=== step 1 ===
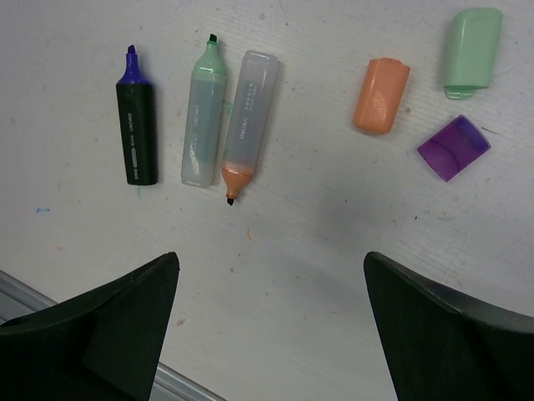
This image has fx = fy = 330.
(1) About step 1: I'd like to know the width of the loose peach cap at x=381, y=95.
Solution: 23 mm
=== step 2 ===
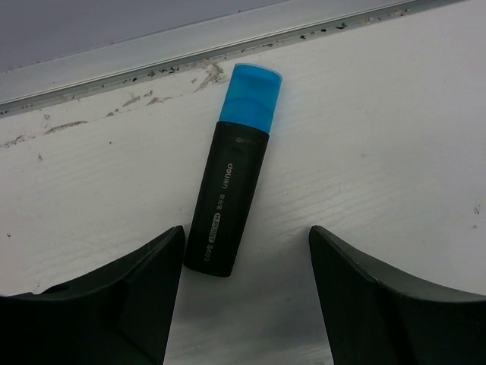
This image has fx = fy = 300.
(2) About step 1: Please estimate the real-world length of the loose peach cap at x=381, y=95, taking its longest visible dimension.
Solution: 43 mm
